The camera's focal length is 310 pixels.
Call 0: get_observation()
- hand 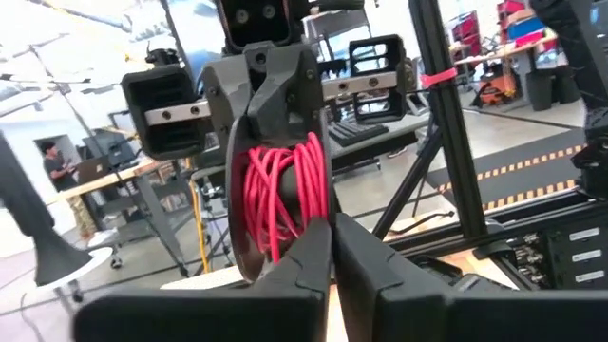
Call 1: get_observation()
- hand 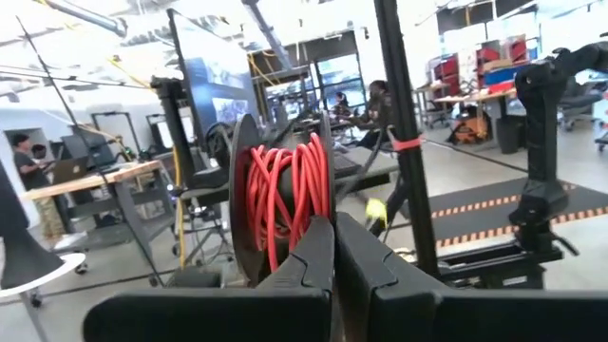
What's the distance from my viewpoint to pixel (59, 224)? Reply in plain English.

3.50 m.

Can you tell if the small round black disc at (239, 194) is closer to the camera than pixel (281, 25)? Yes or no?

Yes.

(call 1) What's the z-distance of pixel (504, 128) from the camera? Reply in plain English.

Roughly 4.19 m.

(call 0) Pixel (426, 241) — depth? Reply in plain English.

That's 0.62 m.

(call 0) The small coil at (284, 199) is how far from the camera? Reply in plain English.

I'd estimate 0.12 m.

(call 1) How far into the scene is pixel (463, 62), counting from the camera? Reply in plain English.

Close to 5.19 m.

